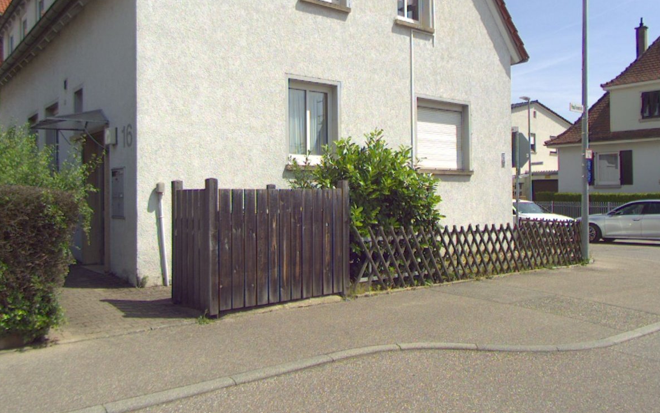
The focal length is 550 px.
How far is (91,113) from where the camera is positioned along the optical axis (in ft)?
28.3

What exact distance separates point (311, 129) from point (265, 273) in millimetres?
3757

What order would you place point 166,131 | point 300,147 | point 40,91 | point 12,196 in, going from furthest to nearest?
1. point 40,91
2. point 300,147
3. point 166,131
4. point 12,196

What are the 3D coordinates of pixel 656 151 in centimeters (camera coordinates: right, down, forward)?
(1587, -260, 2814)

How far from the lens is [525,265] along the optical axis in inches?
405

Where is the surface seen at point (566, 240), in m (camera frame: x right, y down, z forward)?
(4.64, 0.63, 11.30)

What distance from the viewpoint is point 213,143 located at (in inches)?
320

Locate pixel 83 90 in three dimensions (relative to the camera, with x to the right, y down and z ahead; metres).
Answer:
(-4.17, -1.88, 8.98)

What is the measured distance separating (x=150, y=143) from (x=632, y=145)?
27.8 meters

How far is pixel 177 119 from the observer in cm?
775

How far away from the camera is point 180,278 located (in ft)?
21.1

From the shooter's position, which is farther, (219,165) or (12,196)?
(219,165)

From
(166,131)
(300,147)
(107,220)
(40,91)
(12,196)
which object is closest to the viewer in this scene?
(12,196)

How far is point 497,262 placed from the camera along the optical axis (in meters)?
9.76

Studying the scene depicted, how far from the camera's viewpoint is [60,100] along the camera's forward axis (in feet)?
33.2

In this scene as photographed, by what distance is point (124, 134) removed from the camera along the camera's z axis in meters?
7.54

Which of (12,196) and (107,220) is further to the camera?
(107,220)

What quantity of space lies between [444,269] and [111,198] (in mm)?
5136

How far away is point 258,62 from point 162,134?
6.61ft

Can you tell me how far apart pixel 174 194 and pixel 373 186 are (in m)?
2.96

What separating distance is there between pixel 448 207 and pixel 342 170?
14.3 ft

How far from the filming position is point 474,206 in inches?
488

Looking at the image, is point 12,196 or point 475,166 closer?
point 12,196
